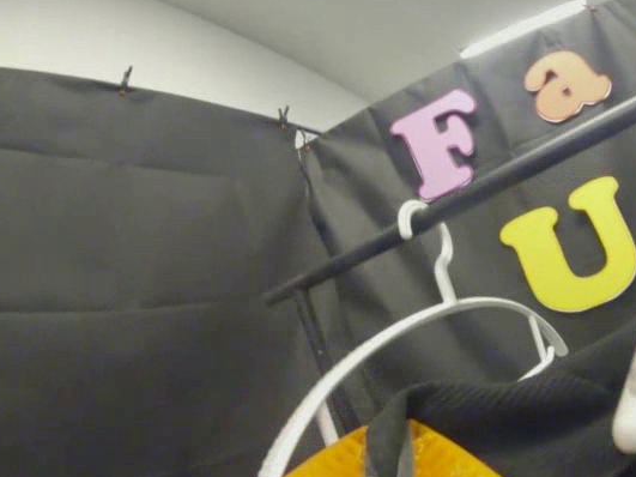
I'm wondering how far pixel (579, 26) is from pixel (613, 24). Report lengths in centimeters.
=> 11.8 cm
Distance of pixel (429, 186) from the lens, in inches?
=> 39.4 in
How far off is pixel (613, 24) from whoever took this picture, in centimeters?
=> 70.2 cm
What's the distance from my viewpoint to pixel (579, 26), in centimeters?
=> 77.2 cm
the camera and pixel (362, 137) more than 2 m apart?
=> no
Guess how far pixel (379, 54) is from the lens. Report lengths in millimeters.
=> 2111 mm
